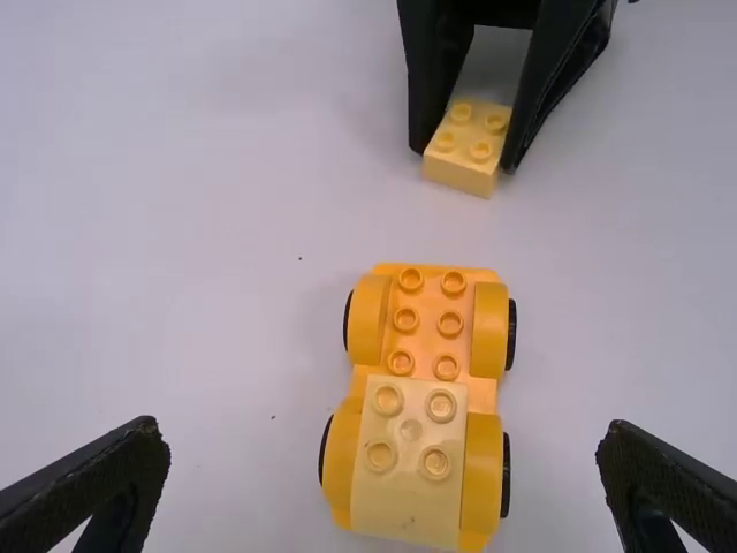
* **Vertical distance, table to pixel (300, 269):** 0 mm
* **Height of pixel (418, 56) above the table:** 43 mm
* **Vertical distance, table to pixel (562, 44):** 56 mm
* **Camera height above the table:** 179 mm
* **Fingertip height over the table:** 79 mm
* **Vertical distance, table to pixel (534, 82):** 45 mm
